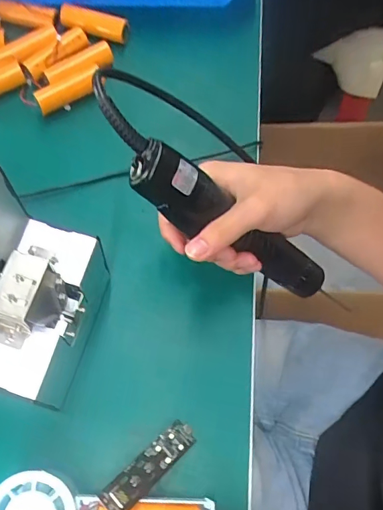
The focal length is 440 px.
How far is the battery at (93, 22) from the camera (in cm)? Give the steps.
Edge pixels: (59, 13), (126, 32)
True size ≈ 7.1 cm
Size in pixels = √((126 − 59)² + (32 − 13)²) = 70 px
Depth = focal length × true size / size in pixels = 440 × 7.1 / 70 = 44.6 cm
